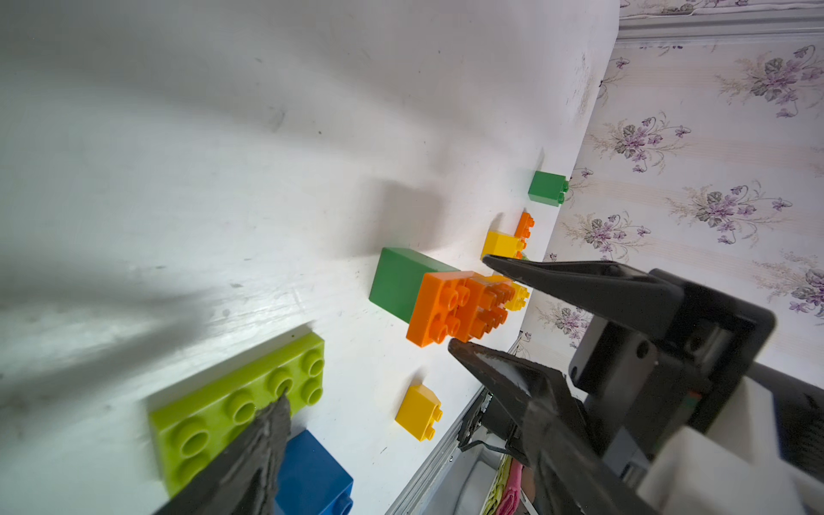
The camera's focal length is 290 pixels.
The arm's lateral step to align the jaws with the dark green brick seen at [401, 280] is 3 mm to the left.
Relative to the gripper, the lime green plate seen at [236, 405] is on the left.
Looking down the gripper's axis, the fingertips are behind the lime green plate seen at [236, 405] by 8 mm.
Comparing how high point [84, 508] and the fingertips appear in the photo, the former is lower.
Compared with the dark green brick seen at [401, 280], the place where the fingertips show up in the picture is lower.
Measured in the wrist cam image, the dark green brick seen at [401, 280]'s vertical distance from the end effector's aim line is 2 mm up.
